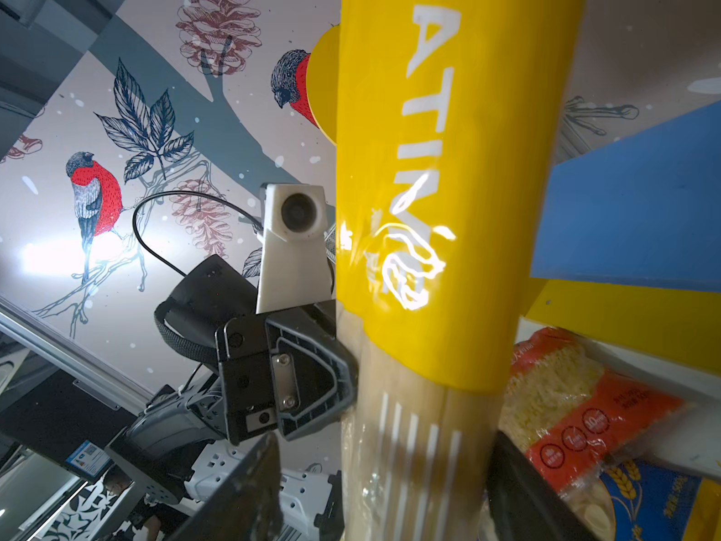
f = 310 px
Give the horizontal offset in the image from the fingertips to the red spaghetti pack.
194 millimetres right, more or less.
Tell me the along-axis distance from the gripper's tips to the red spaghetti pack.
The red spaghetti pack is 160 millimetres ahead.
